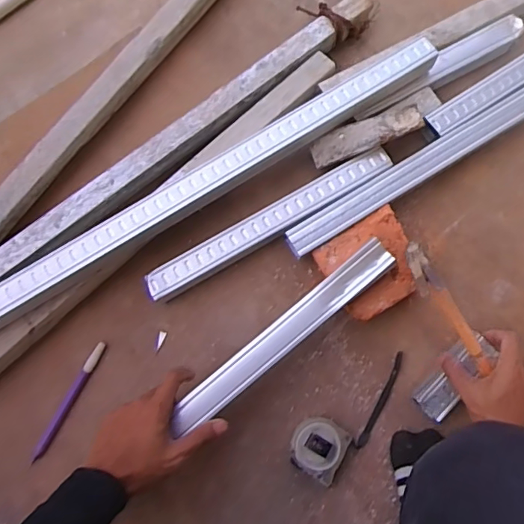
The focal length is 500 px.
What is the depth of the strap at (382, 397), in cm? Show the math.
Opposite edges: (403, 353), (357, 448)
Real size ≈ 12.9 cm
Size in the image = √((403 - 357)² + (448 - 353)²) = 106 px
Distance = focal length × real size / size in the image = 500 × 12.9 / 106 = 60.8 cm
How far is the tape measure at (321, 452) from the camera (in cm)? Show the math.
Opposite edges: (331, 419), (304, 472)
Real size ≈ 6.9 cm
Size in the image = √((331 - 304)² + (472 - 419)²) = 59 px
Distance = focal length × real size / size in the image = 500 × 6.9 / 59 = 58.5 cm
